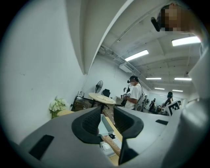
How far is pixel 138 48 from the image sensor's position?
1738 mm

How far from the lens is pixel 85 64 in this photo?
102.8 centimetres

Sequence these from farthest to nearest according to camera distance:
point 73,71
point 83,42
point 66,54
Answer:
point 73,71
point 83,42
point 66,54

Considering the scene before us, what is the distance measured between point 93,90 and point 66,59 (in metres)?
2.845

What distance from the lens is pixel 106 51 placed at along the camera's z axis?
2401mm

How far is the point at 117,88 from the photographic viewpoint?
11.955 feet

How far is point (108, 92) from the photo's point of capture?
3.110 m

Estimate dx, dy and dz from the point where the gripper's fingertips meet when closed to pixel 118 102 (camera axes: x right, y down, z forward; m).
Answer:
(1.065, 1.500, 3.633)

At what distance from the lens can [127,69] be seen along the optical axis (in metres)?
3.242

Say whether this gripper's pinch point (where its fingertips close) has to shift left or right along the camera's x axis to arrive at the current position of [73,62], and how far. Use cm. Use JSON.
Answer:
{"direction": "left", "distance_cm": 31.9}

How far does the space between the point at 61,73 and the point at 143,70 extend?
499.1cm

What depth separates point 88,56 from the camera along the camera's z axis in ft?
2.071

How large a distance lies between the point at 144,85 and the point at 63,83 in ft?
20.679

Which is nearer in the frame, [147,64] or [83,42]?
[83,42]

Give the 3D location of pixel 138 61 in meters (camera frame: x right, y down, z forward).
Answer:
(2.118, -1.418, 2.638)

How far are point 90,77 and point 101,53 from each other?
1.590m

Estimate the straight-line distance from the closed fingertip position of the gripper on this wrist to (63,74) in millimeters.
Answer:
404

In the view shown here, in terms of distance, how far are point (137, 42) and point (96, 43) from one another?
2.120 metres

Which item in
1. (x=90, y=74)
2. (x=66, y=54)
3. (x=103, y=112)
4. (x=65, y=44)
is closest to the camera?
(x=65, y=44)

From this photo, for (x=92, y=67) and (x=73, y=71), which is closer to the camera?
(x=73, y=71)

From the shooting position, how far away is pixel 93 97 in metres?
1.340

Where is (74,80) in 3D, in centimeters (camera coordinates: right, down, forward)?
(-51.5, -5.4, 73.9)

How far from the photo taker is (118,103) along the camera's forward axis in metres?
3.730

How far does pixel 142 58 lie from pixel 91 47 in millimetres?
3163

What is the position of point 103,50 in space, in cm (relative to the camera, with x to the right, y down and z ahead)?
(-11.1, -180.2, 245.5)

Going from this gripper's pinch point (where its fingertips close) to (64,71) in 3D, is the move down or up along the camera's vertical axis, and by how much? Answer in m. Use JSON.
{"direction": "up", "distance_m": 0.142}
